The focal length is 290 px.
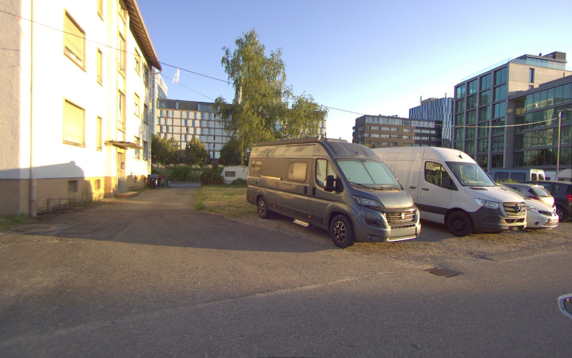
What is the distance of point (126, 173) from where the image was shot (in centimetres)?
1787

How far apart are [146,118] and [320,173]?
21.3m

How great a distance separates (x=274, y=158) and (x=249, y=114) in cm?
1321

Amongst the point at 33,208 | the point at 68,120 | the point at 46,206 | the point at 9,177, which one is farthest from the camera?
the point at 68,120

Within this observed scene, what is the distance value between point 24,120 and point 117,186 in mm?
8598

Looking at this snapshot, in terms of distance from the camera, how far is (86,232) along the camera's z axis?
5.99 metres

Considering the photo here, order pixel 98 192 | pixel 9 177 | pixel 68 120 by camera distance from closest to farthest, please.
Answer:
pixel 9 177 < pixel 68 120 < pixel 98 192

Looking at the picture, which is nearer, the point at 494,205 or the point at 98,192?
the point at 494,205

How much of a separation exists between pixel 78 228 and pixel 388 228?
662 cm

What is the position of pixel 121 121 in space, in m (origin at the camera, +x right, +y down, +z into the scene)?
(-8.93, -3.05, 15.70)

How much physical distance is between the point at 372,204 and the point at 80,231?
6044mm

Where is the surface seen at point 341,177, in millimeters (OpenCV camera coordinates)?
(1204, -91, 6666)

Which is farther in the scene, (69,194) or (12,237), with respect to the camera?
(69,194)

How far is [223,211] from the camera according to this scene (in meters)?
10.2

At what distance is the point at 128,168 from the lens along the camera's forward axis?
18410 millimetres

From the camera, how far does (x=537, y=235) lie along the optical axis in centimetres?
850

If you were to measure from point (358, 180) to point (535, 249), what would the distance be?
14.8 ft

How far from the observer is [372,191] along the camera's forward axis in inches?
249

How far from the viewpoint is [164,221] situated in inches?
307

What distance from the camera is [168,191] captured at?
1779 cm

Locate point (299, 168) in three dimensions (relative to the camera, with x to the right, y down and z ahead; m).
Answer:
(0.32, -0.35, 8.22)

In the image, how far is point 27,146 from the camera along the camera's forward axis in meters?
7.74
